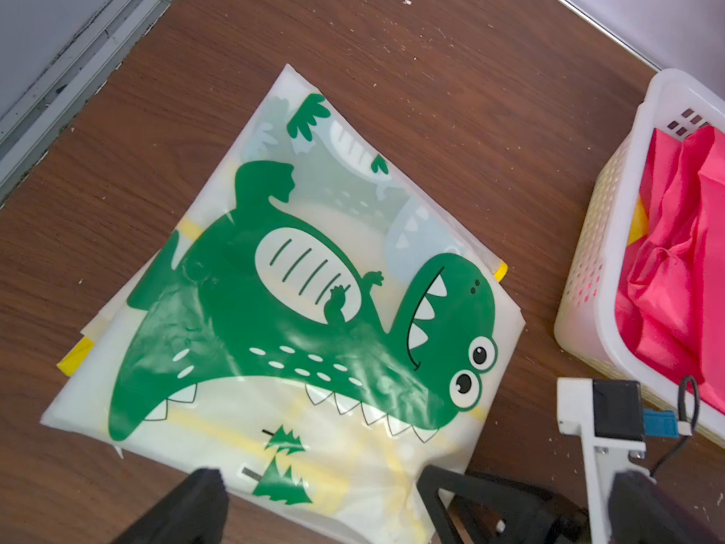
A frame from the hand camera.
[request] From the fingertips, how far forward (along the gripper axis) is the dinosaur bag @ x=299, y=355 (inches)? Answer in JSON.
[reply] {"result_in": 4.5}
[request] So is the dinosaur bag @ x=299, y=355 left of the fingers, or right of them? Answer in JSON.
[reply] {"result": "left"}
